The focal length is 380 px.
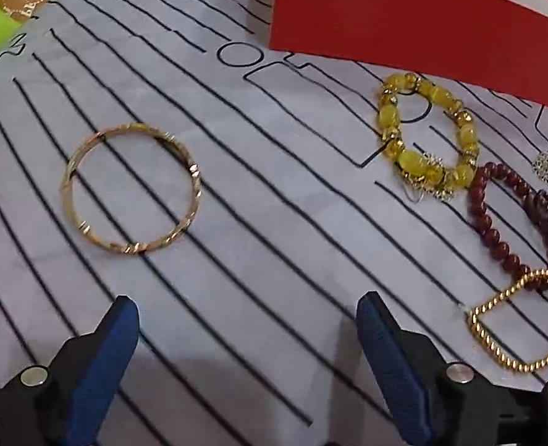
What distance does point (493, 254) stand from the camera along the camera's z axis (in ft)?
0.493

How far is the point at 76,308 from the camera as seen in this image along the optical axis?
0.116 m

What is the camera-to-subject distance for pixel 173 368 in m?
0.113

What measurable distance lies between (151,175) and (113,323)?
7.1 cm

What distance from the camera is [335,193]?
0.512ft

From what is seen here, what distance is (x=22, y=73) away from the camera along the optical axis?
0.161m

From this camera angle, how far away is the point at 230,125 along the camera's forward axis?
0.166 meters

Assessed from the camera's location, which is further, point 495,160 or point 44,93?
point 495,160

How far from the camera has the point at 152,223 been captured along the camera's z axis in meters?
0.137

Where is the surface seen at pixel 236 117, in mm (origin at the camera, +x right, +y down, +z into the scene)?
(-17, -48, 168)

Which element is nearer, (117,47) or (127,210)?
(127,210)

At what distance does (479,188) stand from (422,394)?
4.80 inches

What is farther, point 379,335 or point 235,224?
point 235,224

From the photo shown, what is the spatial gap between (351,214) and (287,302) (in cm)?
4.6

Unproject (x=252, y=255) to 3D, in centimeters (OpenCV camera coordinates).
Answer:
(-0.8, 1.2, 13.8)

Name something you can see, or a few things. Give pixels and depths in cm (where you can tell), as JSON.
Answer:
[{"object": "grey striped bedsheet", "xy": [220, 265], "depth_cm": 13.4}, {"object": "thin gold bangle", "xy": [132, 188]}]

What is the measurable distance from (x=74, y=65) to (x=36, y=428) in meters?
0.183

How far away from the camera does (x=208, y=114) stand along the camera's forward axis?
0.167m
